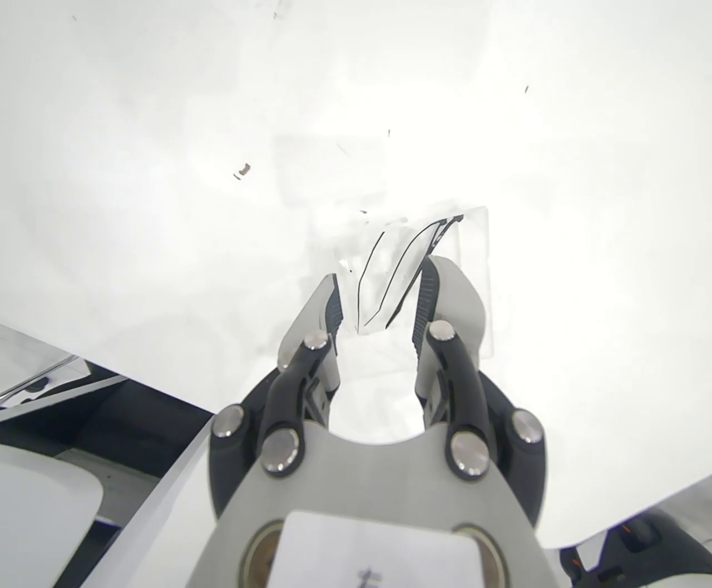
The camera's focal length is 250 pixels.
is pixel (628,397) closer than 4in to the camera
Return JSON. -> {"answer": false}
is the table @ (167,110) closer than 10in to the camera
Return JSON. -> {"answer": true}
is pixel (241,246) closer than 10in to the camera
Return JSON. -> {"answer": true}
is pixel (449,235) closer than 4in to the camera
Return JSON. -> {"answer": false}
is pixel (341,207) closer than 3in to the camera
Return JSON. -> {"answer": false}
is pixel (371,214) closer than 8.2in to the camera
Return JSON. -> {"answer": true}
